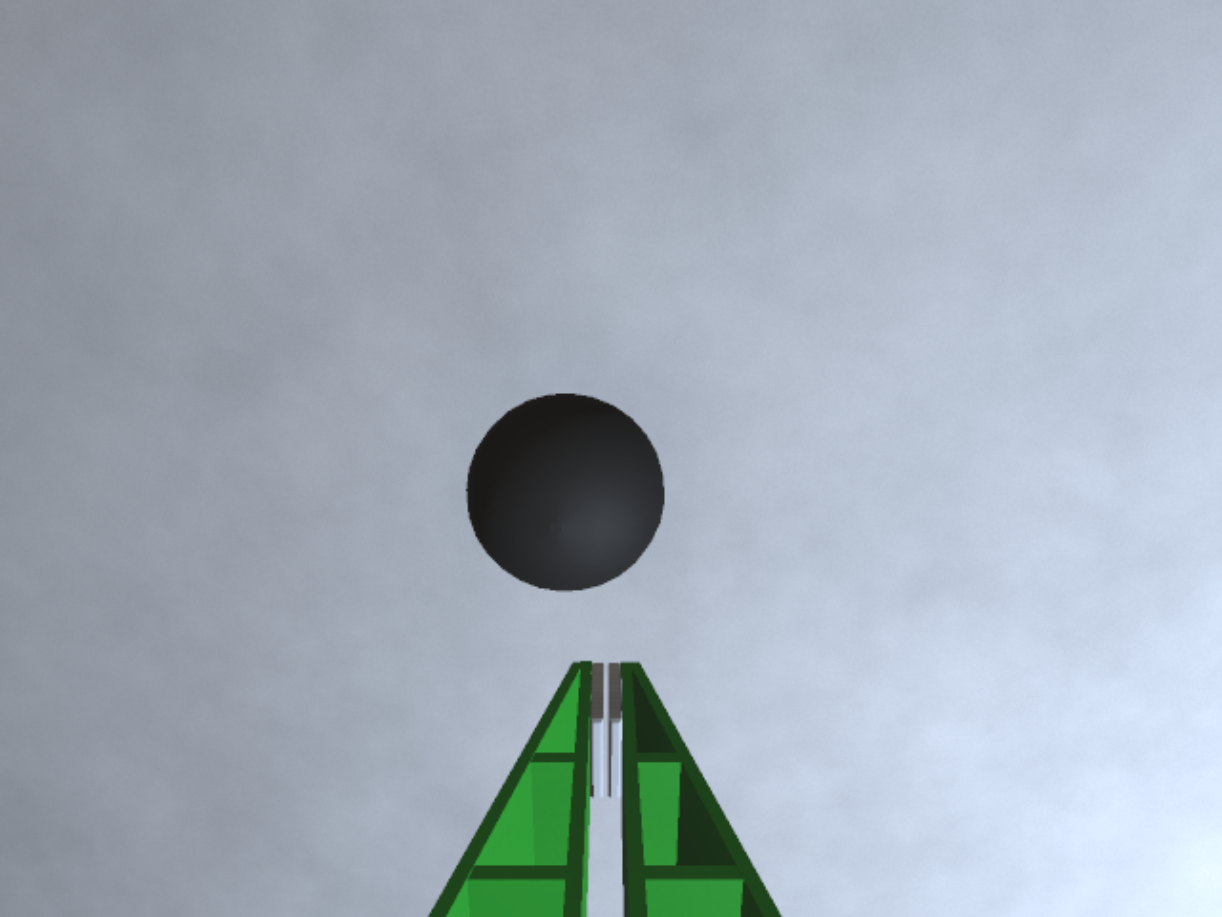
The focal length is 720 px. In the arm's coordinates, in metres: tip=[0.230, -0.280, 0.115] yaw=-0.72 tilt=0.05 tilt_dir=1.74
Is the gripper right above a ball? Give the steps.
Ball: pixel (566, 491)
Spot straight below the gripper: (619, 497)
Gap right in the picture ≈ -0.016 m
Gap up in the picture ≈ 0.003 m
Picture right, in the arm's axes = (cos(yaw), sin(yaw)) = (cos(-0.72), sin(-0.72)) = (0.752, -0.659)
Picture up, in the arm's axes = (-sin(yaw), cos(yaw)) = (0.659, 0.752)
Move = gap right × picture right + gap up × picture up = -0.016 × (0.752, -0.659) + 0.003 × (0.659, 0.752) = (-0.010, 0.013) m
Target = tip + move = (0.230, -0.280) + (-0.010, 0.013) = (0.220, -0.267) m
Distance to move = √((-0.010)² + 0.013²) = 0.016 m
Lined up (within 0.02 m)? 0.016 < 0.02, so yes
